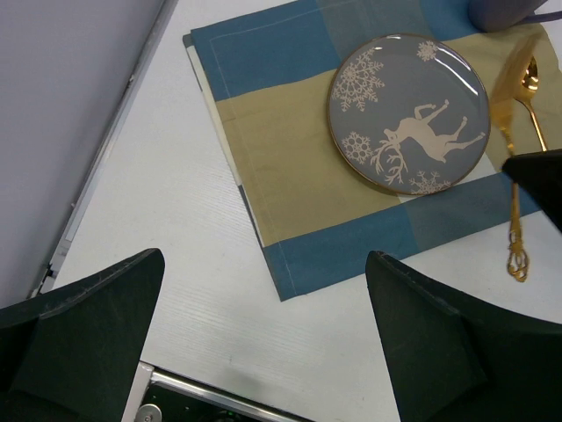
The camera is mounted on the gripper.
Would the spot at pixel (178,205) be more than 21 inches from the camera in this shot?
no
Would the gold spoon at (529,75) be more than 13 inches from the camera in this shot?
yes
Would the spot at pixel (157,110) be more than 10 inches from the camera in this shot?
yes
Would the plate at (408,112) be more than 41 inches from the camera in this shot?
no
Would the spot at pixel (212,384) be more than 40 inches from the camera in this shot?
no
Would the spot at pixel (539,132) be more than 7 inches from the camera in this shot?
yes
